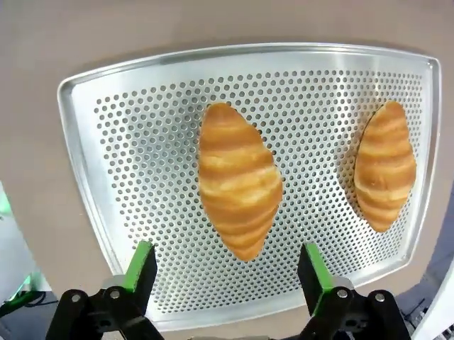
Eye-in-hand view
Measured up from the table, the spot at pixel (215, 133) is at 3.2 cm.
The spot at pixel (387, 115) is 2.5 cm above the table.
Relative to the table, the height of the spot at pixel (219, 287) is 0.0 cm.
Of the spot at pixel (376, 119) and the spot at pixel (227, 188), the spot at pixel (227, 188) is higher.
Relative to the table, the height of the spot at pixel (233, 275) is 0.0 cm.
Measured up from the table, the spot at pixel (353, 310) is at 16.7 cm.
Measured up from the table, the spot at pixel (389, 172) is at 4.3 cm.
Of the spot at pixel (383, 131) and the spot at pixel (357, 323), the spot at pixel (383, 131) is lower.
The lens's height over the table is 21.9 cm.
